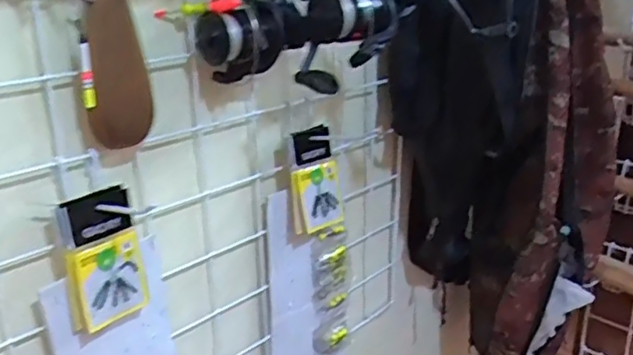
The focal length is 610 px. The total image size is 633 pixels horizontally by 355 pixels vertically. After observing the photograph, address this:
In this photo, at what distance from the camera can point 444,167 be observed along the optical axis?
677mm

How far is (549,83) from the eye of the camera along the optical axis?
65.9 centimetres

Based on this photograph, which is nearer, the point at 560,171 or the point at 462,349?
the point at 560,171

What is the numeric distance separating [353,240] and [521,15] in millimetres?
313

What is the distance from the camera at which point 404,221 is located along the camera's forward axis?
2.502ft

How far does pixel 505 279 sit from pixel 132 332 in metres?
0.468

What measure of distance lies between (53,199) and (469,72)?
0.371 metres

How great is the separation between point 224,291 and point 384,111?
0.855 feet

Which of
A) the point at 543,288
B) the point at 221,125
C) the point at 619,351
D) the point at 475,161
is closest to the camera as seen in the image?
the point at 221,125

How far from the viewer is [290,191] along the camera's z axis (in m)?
0.578

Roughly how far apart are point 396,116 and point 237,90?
222 mm

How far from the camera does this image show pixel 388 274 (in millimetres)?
783

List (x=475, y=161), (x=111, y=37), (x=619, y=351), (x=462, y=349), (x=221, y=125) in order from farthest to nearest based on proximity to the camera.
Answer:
(x=462, y=349) → (x=619, y=351) → (x=475, y=161) → (x=221, y=125) → (x=111, y=37)

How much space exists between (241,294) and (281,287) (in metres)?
0.043

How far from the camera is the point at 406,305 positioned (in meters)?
0.839

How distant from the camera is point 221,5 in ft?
1.539

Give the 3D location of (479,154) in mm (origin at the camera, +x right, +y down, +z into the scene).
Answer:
(164, -23, 618)

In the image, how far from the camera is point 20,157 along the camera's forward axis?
16.35 inches

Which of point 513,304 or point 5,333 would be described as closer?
point 5,333

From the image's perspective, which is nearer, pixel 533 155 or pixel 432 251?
pixel 533 155

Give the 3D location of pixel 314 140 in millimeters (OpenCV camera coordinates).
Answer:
(-2, -35, 582)

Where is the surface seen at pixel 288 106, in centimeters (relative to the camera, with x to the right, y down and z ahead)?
(-2.6, -6.6, 57.1)

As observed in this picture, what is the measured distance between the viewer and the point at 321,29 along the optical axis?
462mm
